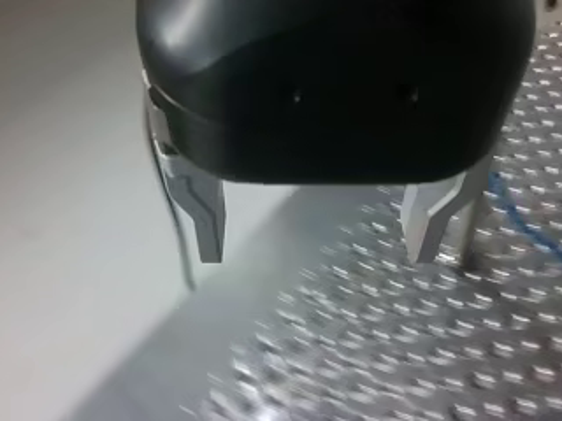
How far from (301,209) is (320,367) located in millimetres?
107

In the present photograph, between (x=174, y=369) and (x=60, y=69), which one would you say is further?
(x=60, y=69)

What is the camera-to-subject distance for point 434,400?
0.255 meters

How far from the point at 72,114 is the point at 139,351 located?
23.3 cm

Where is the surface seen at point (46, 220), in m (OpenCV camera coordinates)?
(-0.161, 0.007, 0.365)

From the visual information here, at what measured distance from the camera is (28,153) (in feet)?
1.357

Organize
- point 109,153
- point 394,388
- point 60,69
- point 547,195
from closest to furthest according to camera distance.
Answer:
1. point 394,388
2. point 547,195
3. point 109,153
4. point 60,69

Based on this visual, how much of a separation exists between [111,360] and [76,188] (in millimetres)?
144

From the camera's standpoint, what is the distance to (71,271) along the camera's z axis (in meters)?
0.334

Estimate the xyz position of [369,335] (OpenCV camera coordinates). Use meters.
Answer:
(0.047, 0.067, 0.281)

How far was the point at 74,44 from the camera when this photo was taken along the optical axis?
1.668ft

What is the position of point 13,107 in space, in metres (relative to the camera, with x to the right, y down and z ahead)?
(-0.227, -0.087, 0.455)

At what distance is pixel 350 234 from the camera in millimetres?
325

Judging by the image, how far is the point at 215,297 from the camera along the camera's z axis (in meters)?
0.308

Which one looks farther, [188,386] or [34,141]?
[34,141]

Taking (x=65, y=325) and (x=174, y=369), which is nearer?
(x=174, y=369)

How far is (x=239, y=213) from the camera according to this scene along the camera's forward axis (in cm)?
34.7

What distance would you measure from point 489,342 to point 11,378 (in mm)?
256

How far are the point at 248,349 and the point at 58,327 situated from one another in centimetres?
11.5

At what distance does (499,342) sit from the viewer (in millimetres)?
270

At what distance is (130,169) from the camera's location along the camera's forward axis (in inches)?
15.25

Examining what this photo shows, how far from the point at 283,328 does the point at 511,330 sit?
11.8 centimetres

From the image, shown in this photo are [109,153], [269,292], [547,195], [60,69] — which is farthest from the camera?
[60,69]
